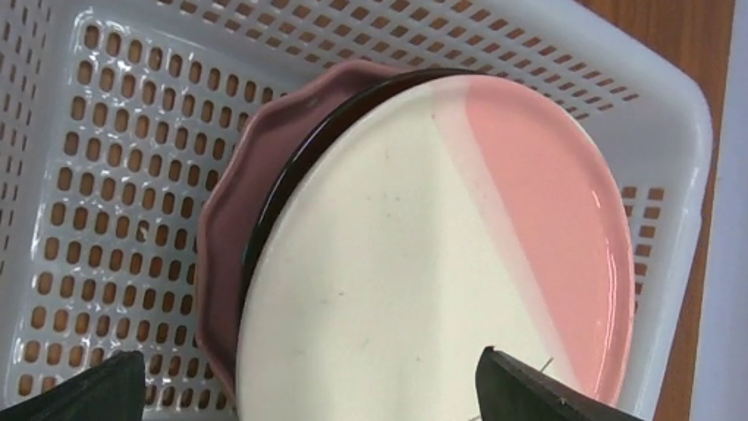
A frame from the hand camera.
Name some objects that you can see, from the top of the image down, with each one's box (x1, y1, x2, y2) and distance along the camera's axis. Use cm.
- pink scalloped plate: [197, 60, 400, 395], 24.7 cm
- black plate: [239, 67, 478, 310], 21.2 cm

